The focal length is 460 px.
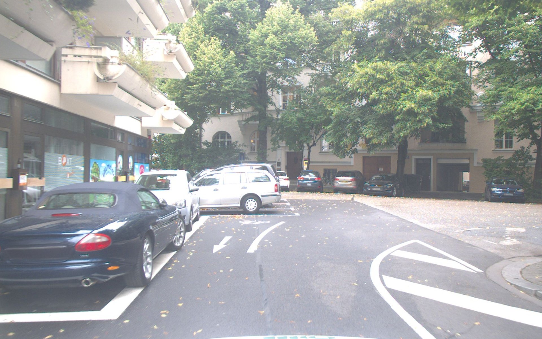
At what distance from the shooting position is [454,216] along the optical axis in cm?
1539

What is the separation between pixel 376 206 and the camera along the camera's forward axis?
18.4 metres

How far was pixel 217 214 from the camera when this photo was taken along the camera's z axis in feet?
49.1

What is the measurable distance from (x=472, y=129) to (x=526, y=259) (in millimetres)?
30083

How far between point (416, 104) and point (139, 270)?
2249 cm

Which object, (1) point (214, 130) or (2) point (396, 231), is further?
(1) point (214, 130)

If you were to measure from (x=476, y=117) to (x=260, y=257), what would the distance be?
32785 mm

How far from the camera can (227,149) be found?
3806cm

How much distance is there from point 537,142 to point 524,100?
7.31m

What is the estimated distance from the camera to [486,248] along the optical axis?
30.3 ft

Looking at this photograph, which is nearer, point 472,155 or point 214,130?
point 472,155

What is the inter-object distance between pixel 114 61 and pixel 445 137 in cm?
3057

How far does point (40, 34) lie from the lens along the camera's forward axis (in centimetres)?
763

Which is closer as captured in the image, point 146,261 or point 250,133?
point 146,261

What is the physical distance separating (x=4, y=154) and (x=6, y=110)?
3.04ft

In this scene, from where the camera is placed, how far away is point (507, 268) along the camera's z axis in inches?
294

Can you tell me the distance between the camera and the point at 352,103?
3297 cm

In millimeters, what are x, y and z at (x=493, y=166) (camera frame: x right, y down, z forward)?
(14001, -39, 29307)

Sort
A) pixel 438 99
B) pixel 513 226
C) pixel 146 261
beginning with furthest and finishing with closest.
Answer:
pixel 438 99 > pixel 513 226 > pixel 146 261

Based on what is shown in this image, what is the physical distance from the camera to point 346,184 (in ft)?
99.3

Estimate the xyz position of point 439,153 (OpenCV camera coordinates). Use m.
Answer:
(13.28, -1.00, 36.92)

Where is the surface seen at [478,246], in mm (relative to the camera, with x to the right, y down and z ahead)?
(4207, 1570, 9441)

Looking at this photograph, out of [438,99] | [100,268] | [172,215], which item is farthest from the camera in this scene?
[438,99]
